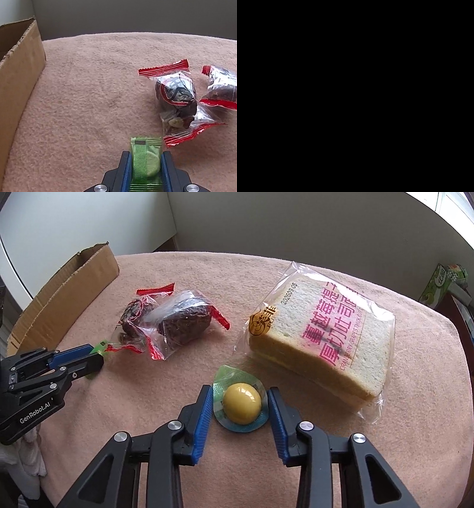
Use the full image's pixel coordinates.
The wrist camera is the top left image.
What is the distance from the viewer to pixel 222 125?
135 mm

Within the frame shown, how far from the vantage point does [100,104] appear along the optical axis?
0.158 m

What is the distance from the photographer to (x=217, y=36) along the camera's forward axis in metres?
0.669

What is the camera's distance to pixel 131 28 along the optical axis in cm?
65.9

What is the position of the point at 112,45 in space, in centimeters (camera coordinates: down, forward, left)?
(-7.0, 22.8, 1.0)

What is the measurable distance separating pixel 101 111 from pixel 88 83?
1.56 inches

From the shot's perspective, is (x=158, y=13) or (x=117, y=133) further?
(x=158, y=13)

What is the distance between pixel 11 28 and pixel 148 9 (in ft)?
1.796

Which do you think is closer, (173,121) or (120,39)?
(173,121)

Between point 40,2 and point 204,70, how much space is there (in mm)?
649

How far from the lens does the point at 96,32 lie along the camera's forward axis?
666 millimetres

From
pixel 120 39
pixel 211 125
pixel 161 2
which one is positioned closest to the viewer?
pixel 211 125

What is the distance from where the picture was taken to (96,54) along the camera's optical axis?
0.215m

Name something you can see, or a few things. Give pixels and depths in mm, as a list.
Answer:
- green wrapped biscuit [145, 166]: 109 mm
- pink-covered bench [94, 94]: 166 mm

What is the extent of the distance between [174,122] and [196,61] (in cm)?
11.6

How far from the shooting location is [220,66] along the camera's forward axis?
0.646ft

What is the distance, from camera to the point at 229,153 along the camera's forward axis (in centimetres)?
11.5

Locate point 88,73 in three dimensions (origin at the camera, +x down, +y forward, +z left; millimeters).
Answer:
(-25, 189, 34)
